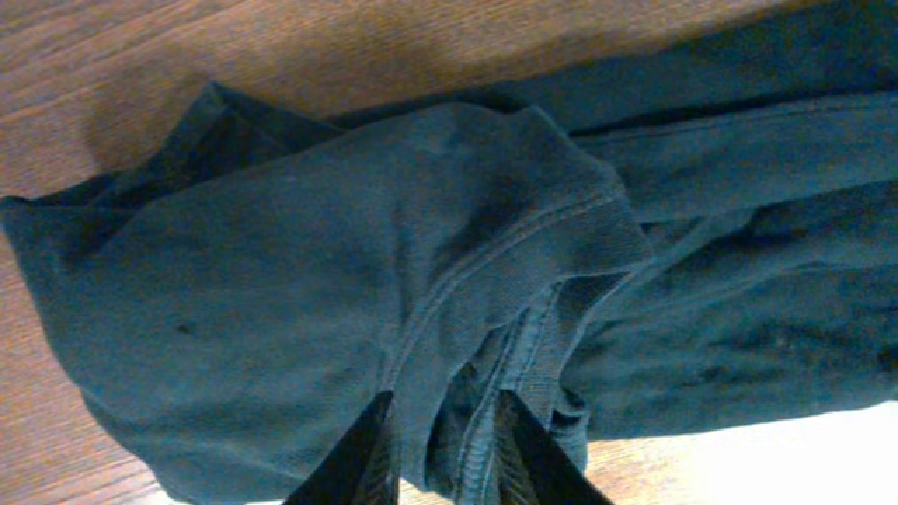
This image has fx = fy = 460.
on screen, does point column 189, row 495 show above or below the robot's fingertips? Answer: below
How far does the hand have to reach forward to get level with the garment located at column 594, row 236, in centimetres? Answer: 3.4 cm
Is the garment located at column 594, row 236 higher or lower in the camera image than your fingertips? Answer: higher
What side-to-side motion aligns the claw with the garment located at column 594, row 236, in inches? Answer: right 1.5 in
